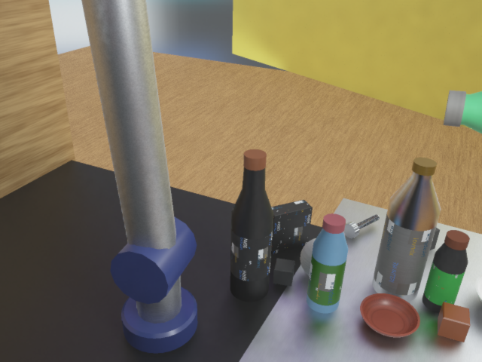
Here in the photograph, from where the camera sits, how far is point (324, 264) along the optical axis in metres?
0.623

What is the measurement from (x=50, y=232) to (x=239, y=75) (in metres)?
4.508

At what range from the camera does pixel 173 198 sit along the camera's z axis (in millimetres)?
938

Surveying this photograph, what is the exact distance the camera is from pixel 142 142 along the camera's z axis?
47.7 centimetres

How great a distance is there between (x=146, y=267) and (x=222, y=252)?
0.877 feet

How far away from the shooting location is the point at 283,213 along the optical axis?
75.1 cm

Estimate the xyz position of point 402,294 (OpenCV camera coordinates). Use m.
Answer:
(0.242, 0.170, 0.679)

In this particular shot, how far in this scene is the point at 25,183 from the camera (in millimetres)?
973

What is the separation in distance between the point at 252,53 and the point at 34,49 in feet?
16.459

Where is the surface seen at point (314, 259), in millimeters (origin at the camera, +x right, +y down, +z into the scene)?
(103, 110, 635)

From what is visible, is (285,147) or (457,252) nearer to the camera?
(457,252)

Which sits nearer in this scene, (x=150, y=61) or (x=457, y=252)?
(x=150, y=61)

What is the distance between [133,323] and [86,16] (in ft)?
1.243

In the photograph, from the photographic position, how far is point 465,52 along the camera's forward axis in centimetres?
370.8

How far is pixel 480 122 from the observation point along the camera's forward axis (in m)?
0.371

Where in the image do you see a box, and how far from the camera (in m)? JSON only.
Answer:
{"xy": [291, 225], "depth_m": 0.770}

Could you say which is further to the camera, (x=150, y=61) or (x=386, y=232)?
(x=386, y=232)

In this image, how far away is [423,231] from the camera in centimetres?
62.4
